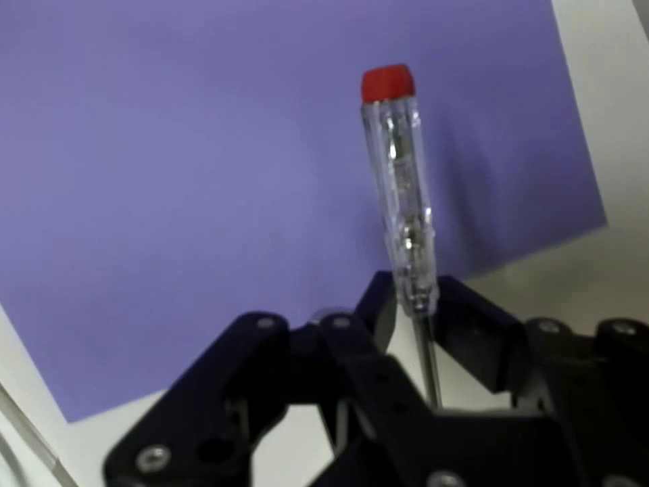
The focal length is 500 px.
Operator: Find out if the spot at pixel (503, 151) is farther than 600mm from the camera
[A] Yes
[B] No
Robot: [B] No
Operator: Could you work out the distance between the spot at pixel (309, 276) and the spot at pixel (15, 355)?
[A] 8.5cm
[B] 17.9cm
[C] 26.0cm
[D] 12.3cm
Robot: [B] 17.9cm
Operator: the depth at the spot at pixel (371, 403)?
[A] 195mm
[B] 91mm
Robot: [B] 91mm
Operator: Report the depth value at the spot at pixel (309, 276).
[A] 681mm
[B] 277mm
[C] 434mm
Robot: [B] 277mm
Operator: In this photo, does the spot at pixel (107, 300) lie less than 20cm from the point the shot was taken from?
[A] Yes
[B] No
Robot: [B] No
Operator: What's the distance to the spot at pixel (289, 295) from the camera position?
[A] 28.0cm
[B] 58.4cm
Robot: [A] 28.0cm
